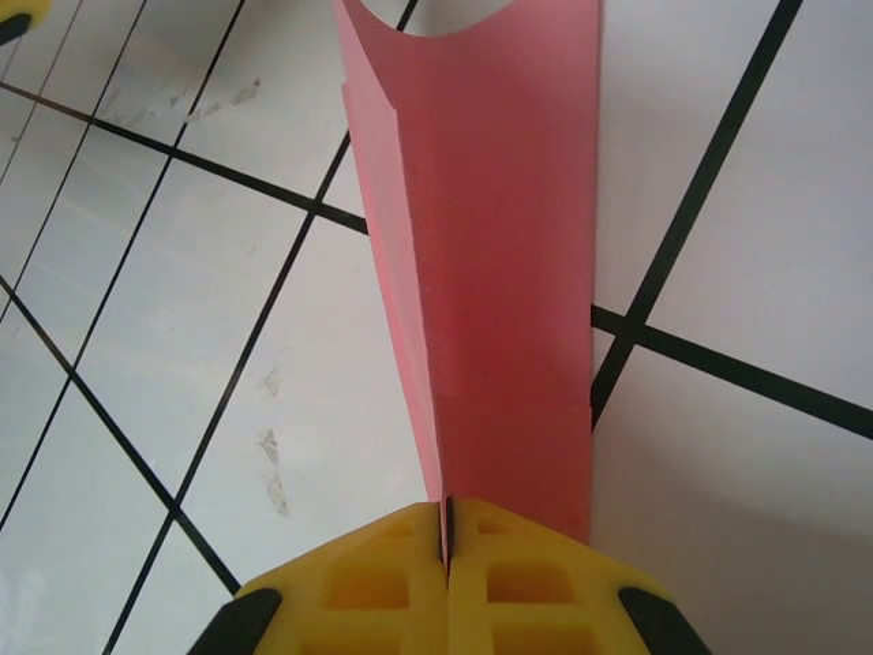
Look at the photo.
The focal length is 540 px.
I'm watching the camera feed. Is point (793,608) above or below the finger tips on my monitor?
below
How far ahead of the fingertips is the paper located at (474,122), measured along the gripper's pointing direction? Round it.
7cm
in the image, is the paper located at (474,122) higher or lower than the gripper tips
higher
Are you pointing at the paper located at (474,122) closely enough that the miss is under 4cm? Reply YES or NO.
NO
